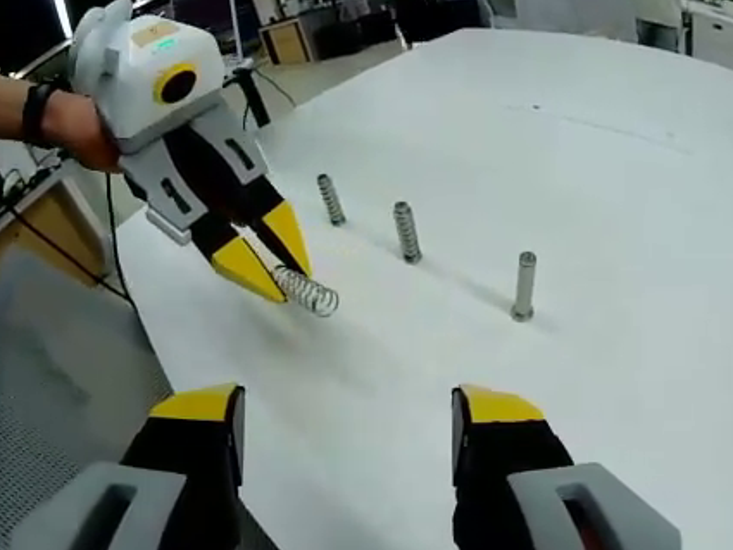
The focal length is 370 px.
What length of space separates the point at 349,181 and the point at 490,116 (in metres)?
0.239

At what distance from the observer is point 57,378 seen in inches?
8.71

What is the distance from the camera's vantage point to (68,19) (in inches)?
122.87

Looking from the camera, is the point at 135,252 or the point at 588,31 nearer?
the point at 135,252

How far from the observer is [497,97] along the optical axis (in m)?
0.525

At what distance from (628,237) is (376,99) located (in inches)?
20.77

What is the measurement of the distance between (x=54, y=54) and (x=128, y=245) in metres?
6.378

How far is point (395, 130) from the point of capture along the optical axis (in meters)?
0.516

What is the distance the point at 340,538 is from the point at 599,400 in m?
0.175

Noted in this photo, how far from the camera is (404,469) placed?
0.197m

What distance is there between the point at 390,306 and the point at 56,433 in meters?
0.292

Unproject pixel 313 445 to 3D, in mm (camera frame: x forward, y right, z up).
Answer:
(221, -33, -113)

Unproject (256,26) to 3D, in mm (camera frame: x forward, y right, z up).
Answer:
(4661, -1727, 3941)

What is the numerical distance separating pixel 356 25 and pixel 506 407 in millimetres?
5384

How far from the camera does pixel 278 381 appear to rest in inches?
10.33

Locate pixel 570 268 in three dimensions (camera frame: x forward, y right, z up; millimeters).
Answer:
(265, 166, 2)

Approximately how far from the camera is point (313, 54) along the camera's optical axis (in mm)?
4356

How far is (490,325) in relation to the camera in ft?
0.831

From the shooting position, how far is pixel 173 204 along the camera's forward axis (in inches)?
7.22

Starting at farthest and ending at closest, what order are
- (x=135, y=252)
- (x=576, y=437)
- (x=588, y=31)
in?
(x=588, y=31) → (x=135, y=252) → (x=576, y=437)

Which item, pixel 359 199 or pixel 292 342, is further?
pixel 359 199

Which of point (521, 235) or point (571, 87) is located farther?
point (571, 87)

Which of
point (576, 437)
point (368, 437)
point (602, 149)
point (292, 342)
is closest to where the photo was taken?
point (576, 437)
